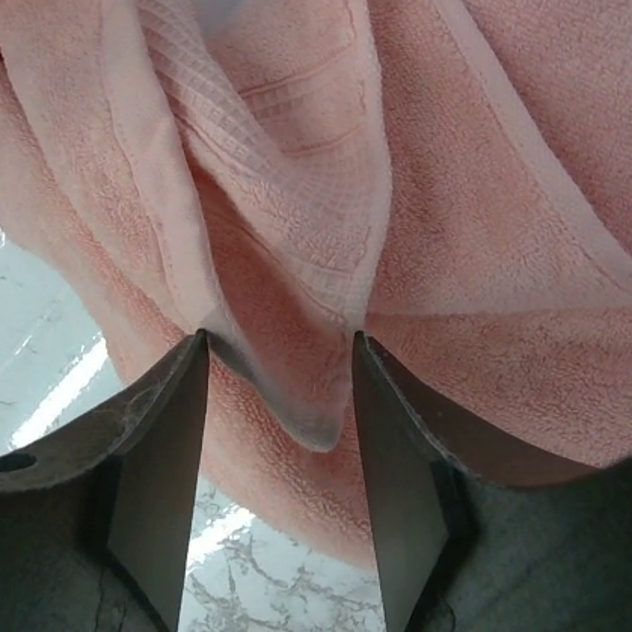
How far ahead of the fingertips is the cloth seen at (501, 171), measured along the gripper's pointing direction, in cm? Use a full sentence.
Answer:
The gripper's remaining advance to be level with the cloth seen at (501, 171) is 4.1 centimeters.
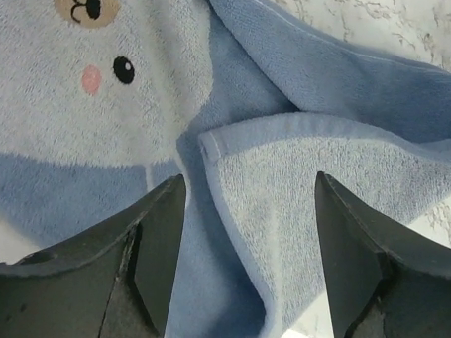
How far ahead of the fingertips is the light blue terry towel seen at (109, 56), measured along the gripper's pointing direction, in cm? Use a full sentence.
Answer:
The gripper's remaining advance to be level with the light blue terry towel seen at (109, 56) is 7.9 centimeters.
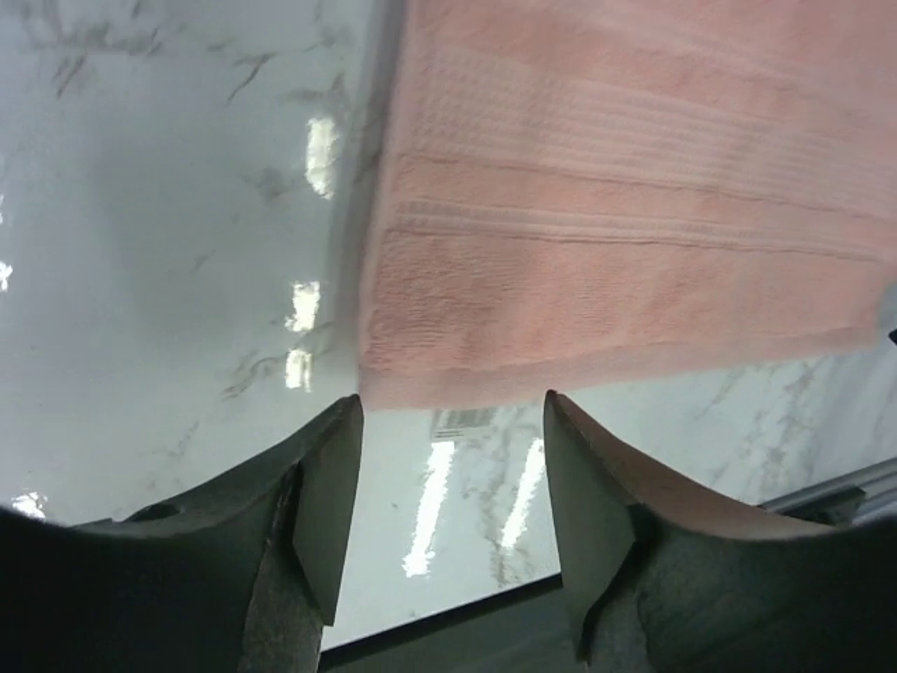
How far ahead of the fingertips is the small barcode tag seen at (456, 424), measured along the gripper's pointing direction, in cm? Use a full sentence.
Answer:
The gripper's remaining advance to be level with the small barcode tag seen at (456, 424) is 3.5 centimeters.
